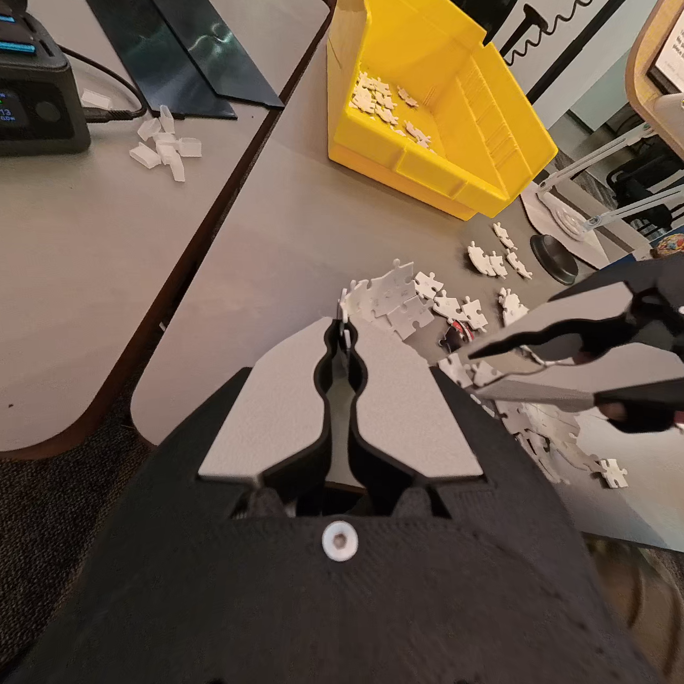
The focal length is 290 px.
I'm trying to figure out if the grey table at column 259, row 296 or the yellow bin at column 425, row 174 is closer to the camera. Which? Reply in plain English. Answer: the grey table
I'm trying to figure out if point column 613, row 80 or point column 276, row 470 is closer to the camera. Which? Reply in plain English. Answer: point column 276, row 470
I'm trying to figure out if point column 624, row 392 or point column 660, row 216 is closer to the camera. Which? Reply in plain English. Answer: point column 624, row 392
